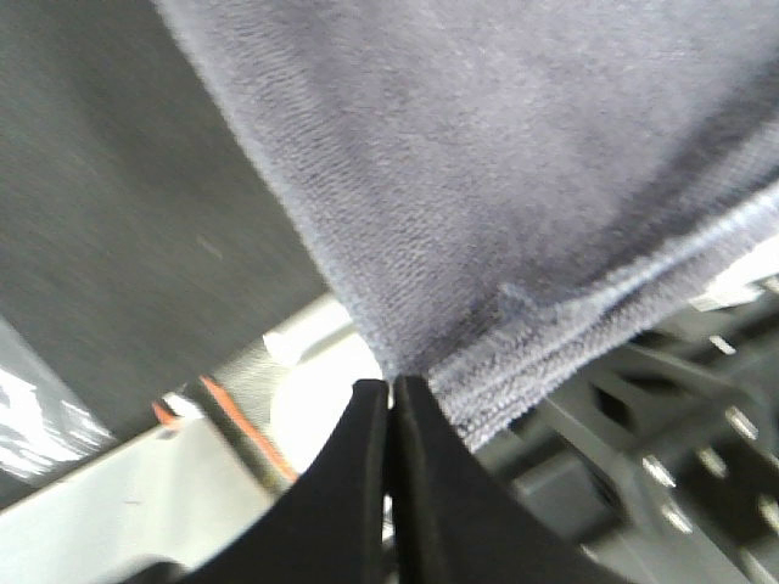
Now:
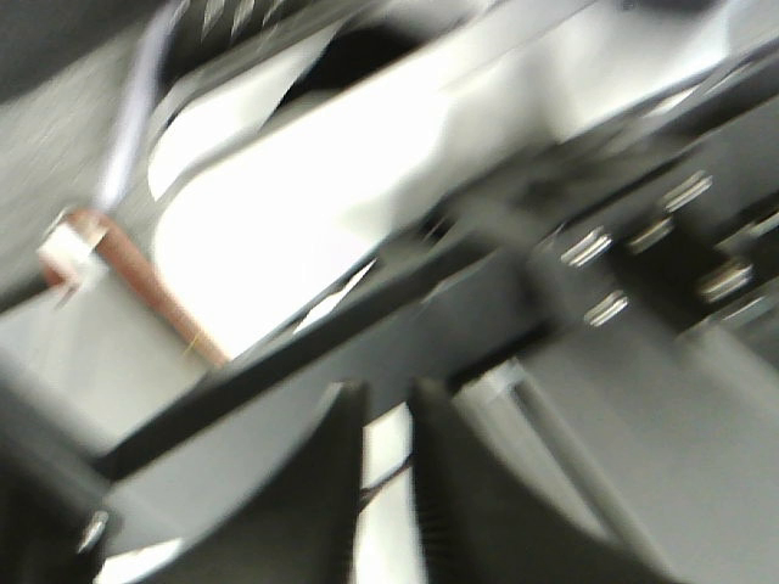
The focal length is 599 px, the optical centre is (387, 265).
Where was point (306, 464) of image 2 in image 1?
on the gripper
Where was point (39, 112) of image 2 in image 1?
[259, 367]
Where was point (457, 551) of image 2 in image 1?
on the gripper
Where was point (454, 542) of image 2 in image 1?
on the gripper
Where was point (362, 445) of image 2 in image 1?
on the gripper
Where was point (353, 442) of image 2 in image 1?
on the gripper
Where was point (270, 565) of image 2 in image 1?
on the gripper
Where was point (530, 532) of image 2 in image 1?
on the gripper
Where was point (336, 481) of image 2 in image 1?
on the gripper
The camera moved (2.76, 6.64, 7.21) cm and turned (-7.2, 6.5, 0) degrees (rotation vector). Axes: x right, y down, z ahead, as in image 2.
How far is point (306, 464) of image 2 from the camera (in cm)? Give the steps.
Same point in image 1: it moves with the camera, so can't triangulate
Depth by eye ≈ 8.5 cm
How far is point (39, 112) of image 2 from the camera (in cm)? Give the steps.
Same point in image 1: (259, 367)
Lens distortion: small
Without the rotation = (259, 367) rotated by (7.2, -6.5, 0) degrees = (188, 293)
Shift in y = 293 − 112 = 181 px
Pixels from centre = 293 − 265 = 28 px
Depth = (focal length × move down − pixels from centre × move ahead) ÷ shift = (599 × 6.64 − 28 × 7.21) ÷ 181 = (3977.36 − 201.88) ÷ 181 = 3775.48 ÷ 181 = 20.9 cm
